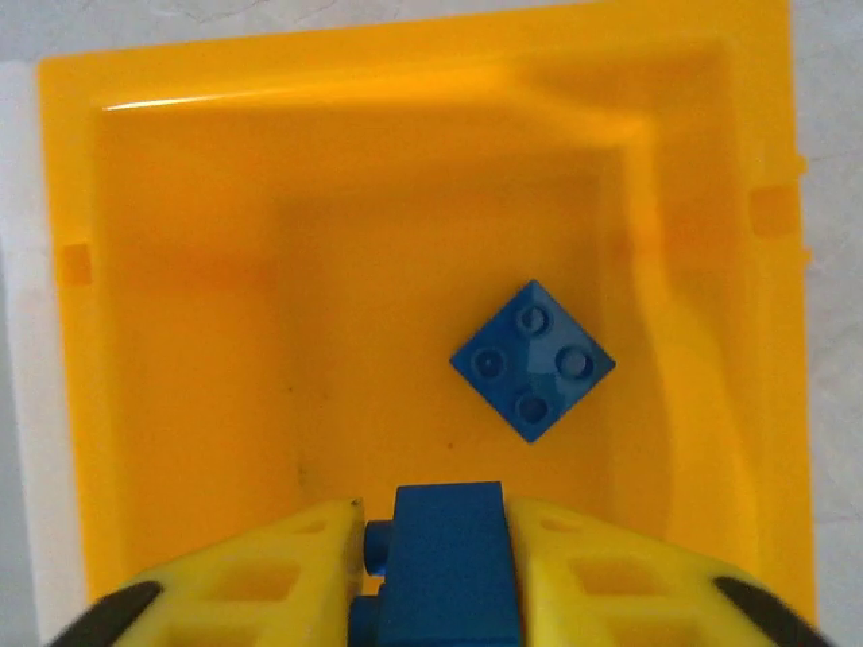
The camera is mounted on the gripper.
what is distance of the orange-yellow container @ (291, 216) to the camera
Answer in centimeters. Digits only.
15.7
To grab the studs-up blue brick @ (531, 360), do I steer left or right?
right
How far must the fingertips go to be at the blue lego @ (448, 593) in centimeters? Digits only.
2.1
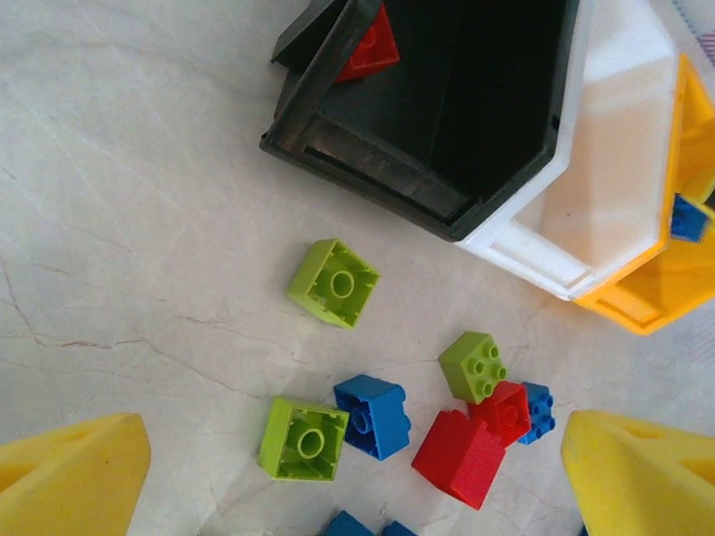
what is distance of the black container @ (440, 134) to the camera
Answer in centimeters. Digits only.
26.5
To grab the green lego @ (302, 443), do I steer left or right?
left
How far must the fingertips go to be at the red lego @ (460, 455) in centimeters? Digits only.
17.4
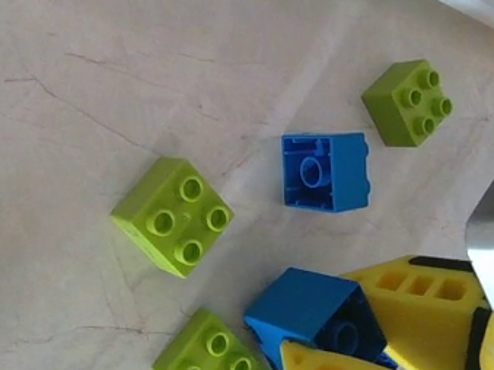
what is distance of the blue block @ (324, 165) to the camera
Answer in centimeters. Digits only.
23.7
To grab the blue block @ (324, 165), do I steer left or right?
right
